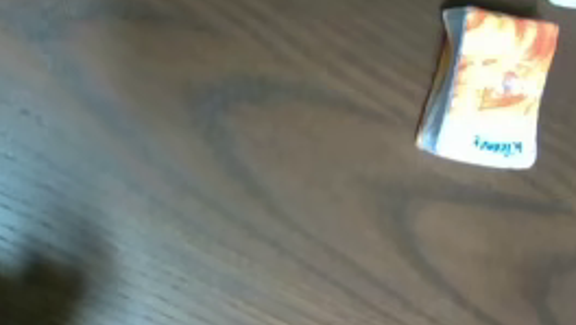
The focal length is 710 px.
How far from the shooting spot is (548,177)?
0.41 meters

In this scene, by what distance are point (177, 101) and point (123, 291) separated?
97 mm

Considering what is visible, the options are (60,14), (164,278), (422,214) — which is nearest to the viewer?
(60,14)

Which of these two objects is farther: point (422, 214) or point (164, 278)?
point (422, 214)

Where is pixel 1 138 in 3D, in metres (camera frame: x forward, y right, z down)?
(0.317, -0.135, -0.011)

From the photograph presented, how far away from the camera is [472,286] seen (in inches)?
15.74

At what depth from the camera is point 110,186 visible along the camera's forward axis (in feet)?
1.10

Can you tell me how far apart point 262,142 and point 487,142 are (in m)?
0.11

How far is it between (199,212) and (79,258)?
0.06 m

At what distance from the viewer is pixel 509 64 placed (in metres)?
0.35

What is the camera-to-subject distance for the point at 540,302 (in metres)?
0.41

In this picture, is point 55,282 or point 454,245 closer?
point 55,282

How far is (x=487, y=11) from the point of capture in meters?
0.35

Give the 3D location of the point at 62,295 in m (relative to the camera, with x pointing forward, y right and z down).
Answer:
(0.334, -0.110, 0.065)

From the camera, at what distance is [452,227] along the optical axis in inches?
15.46

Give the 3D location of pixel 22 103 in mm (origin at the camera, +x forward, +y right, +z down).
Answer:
(319, -125, -28)

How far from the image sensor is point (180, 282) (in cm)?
35.1

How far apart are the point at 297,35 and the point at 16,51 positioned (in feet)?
0.45

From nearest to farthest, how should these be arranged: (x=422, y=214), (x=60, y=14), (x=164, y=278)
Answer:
1. (x=60, y=14)
2. (x=164, y=278)
3. (x=422, y=214)

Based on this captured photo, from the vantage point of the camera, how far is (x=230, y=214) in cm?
35.5

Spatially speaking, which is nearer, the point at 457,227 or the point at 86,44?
the point at 86,44

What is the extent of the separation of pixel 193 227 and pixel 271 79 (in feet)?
0.27

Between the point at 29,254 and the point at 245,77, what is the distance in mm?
135
